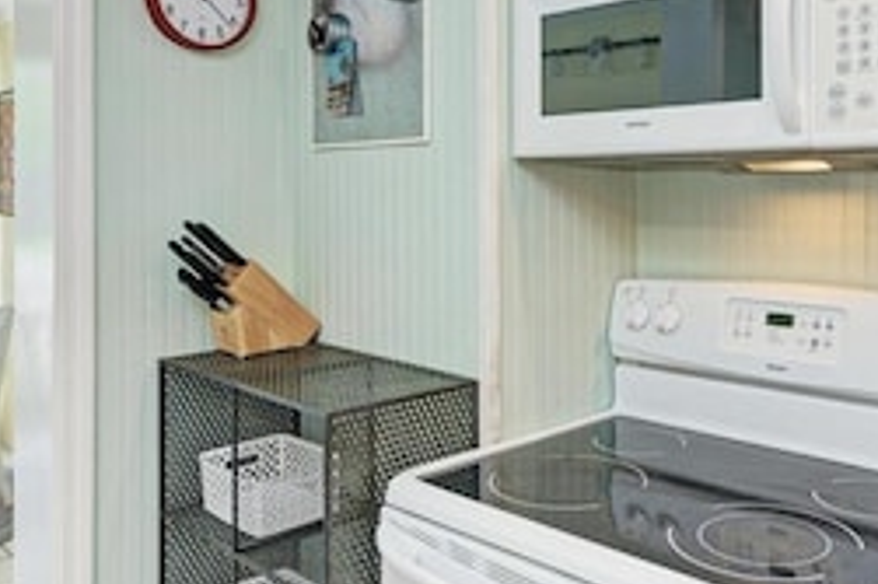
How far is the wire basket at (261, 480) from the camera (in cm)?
179.7
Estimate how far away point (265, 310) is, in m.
1.99
